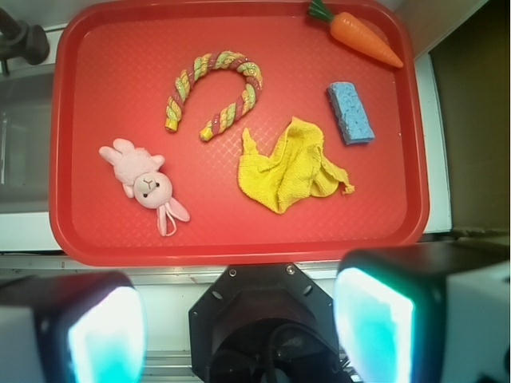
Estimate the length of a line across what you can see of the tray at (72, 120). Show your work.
Real size ≈ 40.5 cm
Opposite edges: (51, 133), (421, 133)
Apparent size = 421 - 51 = 370 px
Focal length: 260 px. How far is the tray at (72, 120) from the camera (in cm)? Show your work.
Depth = focal length · real size / apparent size = 260 · 40.5 / 370 = 28.5 cm
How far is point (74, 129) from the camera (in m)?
0.28
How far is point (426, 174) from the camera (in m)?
0.28
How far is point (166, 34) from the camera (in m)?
0.29
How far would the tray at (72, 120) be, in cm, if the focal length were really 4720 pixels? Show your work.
Depth = focal length · real size / apparent size = 4720 · 40.5 / 370 = 516.6 cm
